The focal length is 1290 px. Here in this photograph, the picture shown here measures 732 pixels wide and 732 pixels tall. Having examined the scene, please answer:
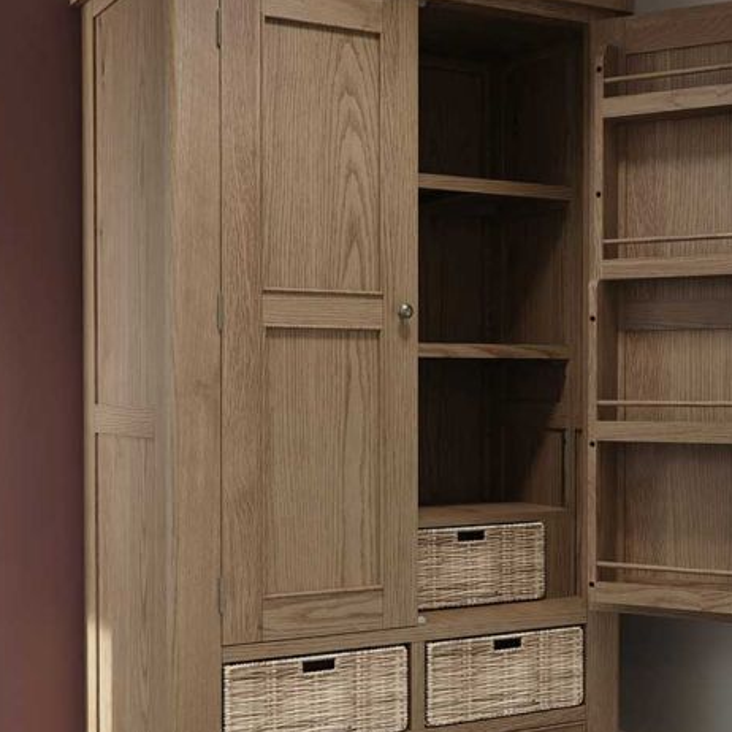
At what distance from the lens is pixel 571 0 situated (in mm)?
3001

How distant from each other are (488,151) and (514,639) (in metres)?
1.32

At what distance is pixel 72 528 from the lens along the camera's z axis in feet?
10.1

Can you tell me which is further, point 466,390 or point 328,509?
point 466,390

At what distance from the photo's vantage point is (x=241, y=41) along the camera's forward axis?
2.64 metres

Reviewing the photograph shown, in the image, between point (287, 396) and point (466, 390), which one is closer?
point (287, 396)

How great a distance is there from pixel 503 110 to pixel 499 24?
0.40 metres

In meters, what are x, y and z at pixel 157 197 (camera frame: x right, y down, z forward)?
(-0.42, -0.34, 2.62)

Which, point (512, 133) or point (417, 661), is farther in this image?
point (512, 133)

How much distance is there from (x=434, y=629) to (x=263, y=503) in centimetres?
51

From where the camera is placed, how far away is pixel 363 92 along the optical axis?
9.13ft

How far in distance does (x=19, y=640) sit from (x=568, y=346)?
149 cm

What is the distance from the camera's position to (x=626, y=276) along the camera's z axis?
2.92 m

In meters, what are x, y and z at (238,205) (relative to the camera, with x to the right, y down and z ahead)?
(-0.26, -0.32, 2.64)

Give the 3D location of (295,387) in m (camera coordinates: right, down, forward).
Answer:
(-0.15, 0.04, 2.69)

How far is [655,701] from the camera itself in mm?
3510

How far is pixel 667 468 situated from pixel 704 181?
665mm

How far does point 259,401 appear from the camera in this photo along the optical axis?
8.67ft

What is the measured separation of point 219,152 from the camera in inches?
103

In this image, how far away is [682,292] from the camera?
302 centimetres

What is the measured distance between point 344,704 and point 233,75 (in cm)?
133
